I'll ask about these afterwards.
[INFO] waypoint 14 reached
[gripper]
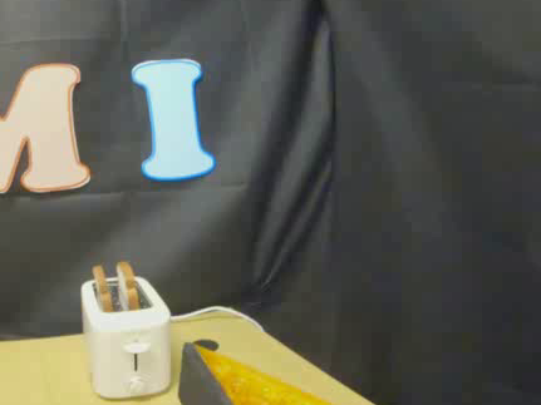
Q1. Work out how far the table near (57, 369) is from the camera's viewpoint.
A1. Roughly 0.595 metres.

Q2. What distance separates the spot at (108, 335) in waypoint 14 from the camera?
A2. Roughly 0.510 metres.

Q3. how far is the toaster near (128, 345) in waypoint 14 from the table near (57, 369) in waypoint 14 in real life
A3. Roughly 0.217 metres.

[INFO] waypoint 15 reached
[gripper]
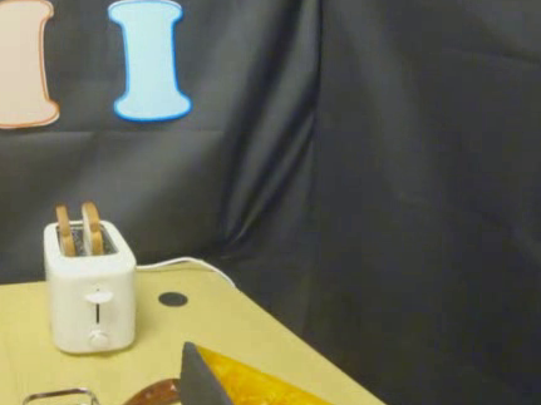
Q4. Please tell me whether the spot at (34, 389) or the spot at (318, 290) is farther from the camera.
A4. The spot at (318, 290).

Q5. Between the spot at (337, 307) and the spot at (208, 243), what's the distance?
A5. Roughly 0.423 metres.

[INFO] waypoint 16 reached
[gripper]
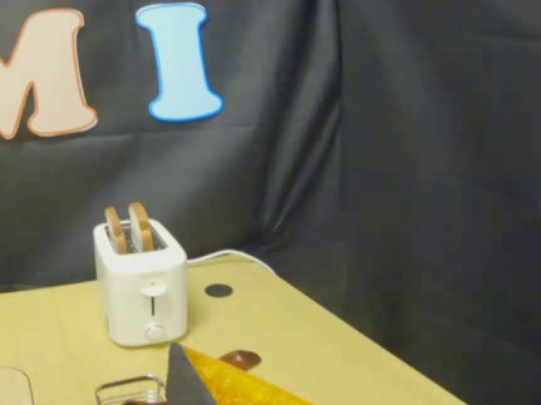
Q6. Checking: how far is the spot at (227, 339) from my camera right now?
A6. Roughly 0.625 metres.

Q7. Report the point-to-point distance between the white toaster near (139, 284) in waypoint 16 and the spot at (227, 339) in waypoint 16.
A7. Roughly 0.194 metres.

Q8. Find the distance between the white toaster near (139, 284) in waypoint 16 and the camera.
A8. Roughly 0.530 metres.

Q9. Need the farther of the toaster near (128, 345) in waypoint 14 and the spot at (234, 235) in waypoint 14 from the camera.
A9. The spot at (234, 235) in waypoint 14.

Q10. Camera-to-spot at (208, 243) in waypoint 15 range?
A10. Roughly 0.973 metres.

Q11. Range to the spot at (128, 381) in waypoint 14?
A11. Roughly 0.532 metres.

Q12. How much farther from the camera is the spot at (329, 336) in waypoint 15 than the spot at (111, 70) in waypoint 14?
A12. 0.261 metres.

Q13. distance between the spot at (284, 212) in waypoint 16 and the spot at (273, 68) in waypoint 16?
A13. Roughly 0.411 metres.

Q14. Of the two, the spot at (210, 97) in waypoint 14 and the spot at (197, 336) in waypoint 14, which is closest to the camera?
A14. The spot at (197, 336) in waypoint 14.

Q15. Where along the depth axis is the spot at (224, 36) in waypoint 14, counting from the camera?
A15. Roughly 0.987 metres.

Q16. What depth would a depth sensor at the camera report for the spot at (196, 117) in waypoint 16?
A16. Roughly 0.908 metres.

